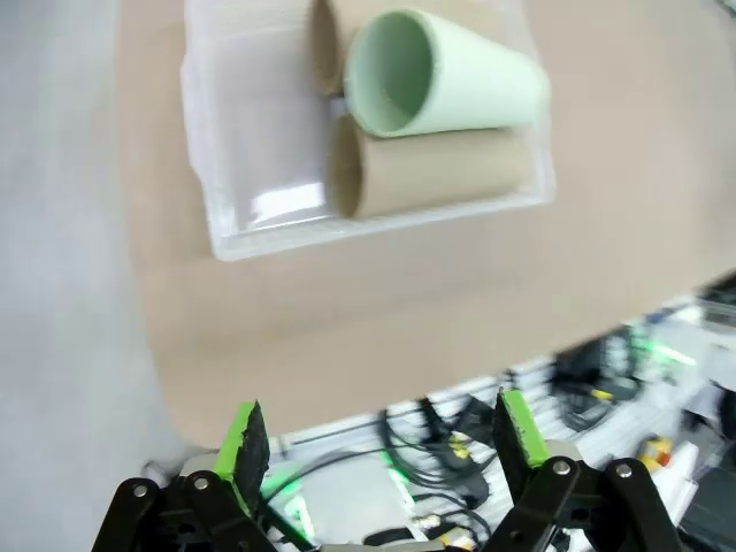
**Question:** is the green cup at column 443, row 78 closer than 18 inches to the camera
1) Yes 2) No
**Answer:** 1)

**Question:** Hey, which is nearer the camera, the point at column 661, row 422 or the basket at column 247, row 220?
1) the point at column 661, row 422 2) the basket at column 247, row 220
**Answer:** 2)

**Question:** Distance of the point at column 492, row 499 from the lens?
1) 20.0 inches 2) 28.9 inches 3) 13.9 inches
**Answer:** 2)

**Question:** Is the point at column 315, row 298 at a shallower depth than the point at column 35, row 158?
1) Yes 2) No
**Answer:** 1)

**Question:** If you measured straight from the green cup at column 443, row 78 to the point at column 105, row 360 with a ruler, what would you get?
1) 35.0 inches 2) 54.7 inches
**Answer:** 1)

